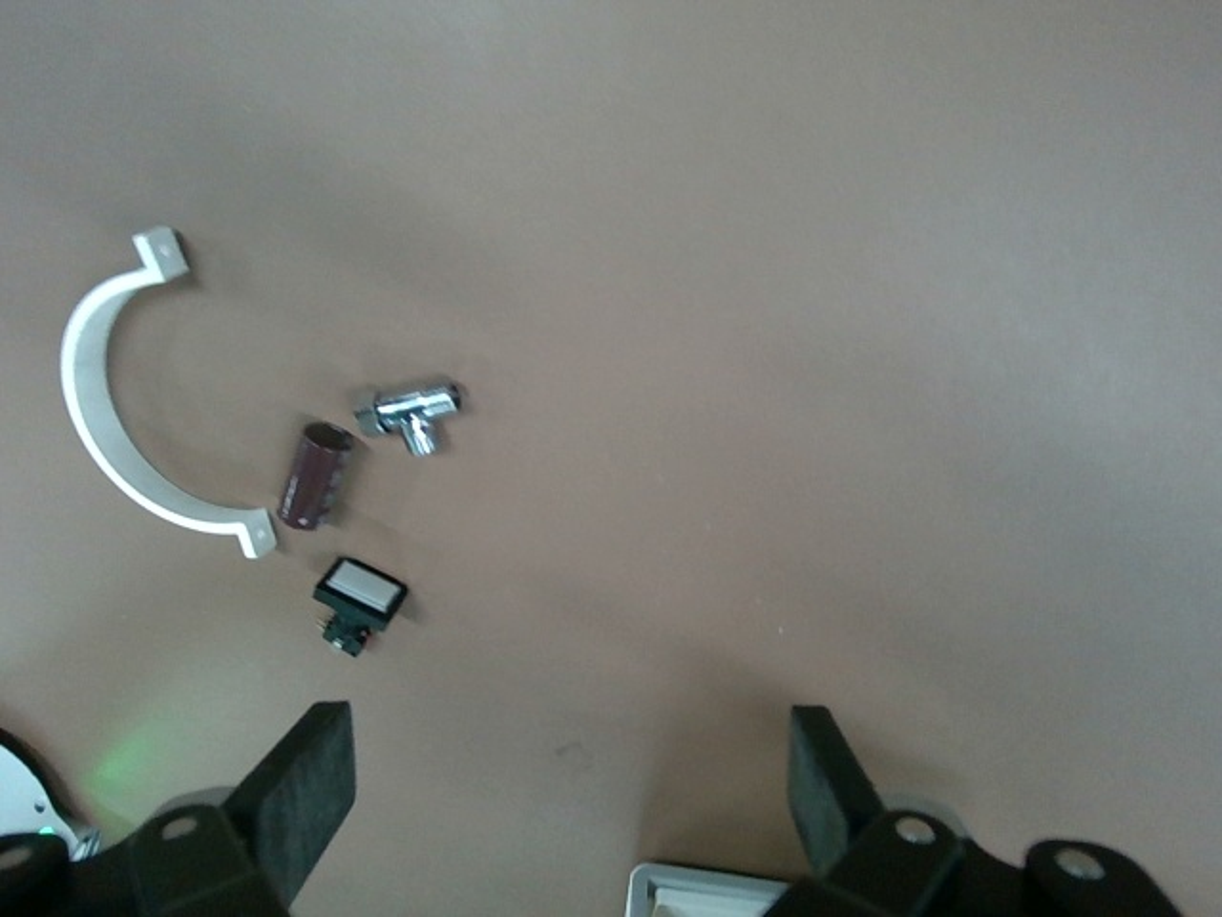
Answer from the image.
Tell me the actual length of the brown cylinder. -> I'd guess 67 millimeters.
